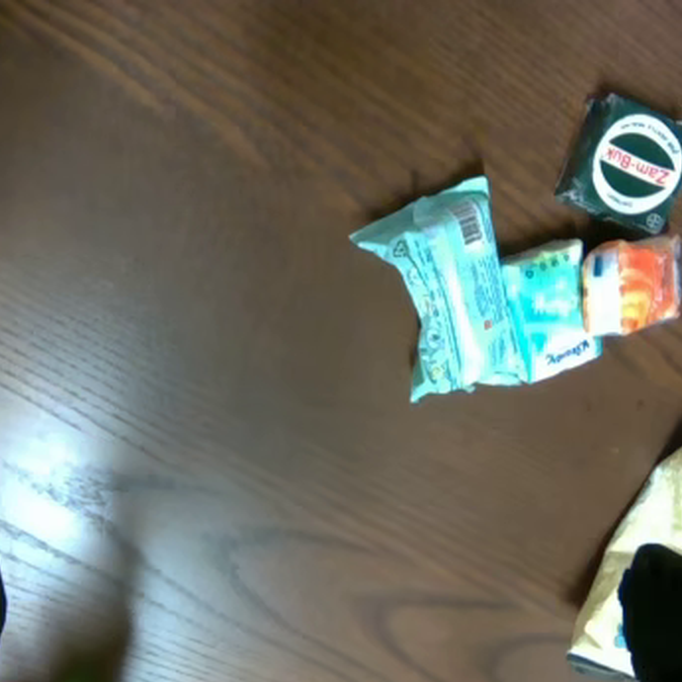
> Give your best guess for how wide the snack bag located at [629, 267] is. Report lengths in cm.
5.6
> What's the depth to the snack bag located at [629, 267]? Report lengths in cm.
35.6
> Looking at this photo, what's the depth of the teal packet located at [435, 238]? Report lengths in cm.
34.5
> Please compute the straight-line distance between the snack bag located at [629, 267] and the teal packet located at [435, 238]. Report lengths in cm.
11.2
